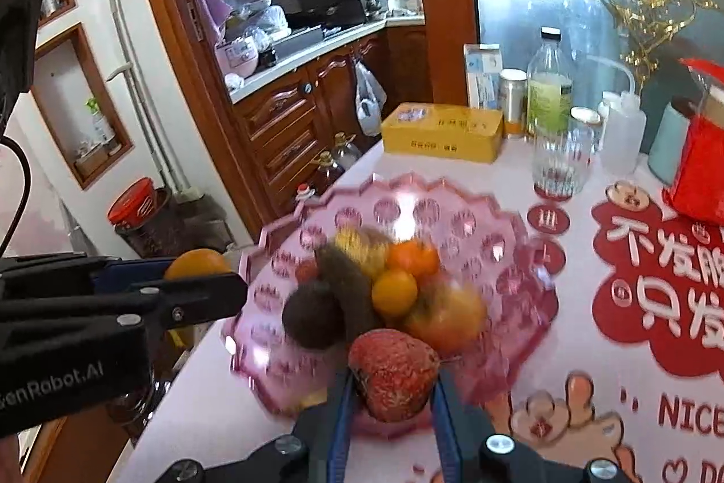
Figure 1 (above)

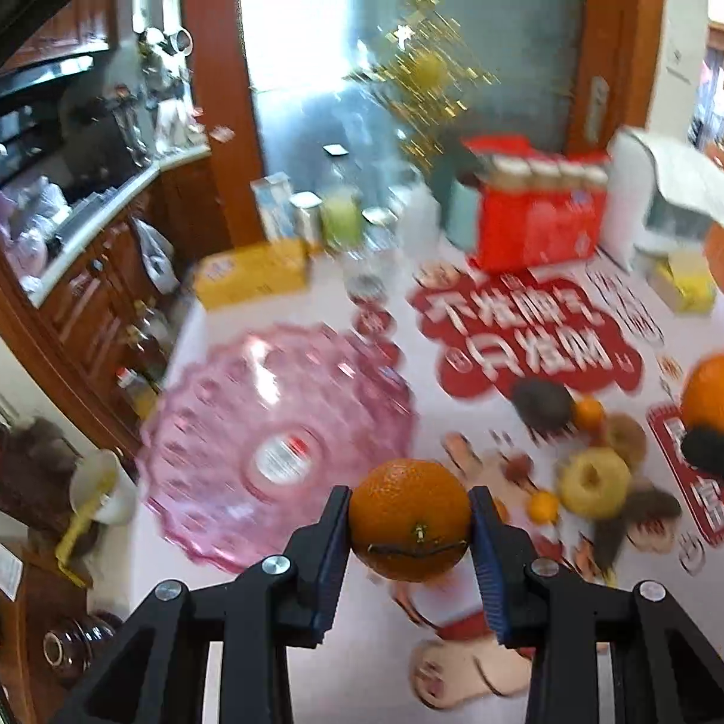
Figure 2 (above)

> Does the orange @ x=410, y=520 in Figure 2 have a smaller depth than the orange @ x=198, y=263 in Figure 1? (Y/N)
Y
